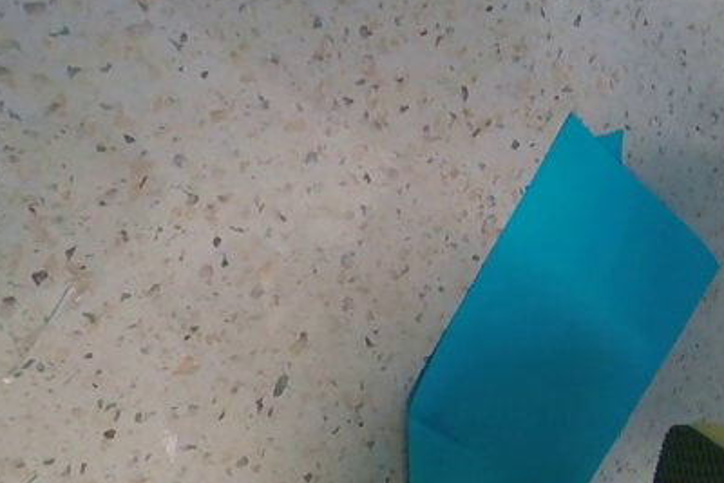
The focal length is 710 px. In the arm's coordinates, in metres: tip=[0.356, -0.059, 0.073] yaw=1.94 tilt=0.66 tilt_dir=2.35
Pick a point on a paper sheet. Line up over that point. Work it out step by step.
Paper sheet: pixel (563, 340)
Where the gripper would land: (141, 304)
Error right in the image ≈ 0.140 m
Error up in the image ≈ -0.043 m
Image right, in the arm's axes = (cos(yaw), sin(yaw)) = (cos(1.94), sin(1.94)) = (-0.361, 0.933)
Image up, in the arm's axes = (-sin(yaw), cos(yaw)) = (-0.933, -0.361)
Move = error right · image right + error up · image up = 0.140 · (-0.361, 0.933) + (-0.043) · (-0.933, -0.361) = (-0.010, 0.146) m
New position = tip + move = (0.356, -0.059) + (-0.010, 0.146) = (0.346, 0.087) m
Length of the move = √((-0.010)² + 0.146²) = 0.146 m
Lined up before the move (within 0.02 m)? 0.146 ≥ 0.02, so no
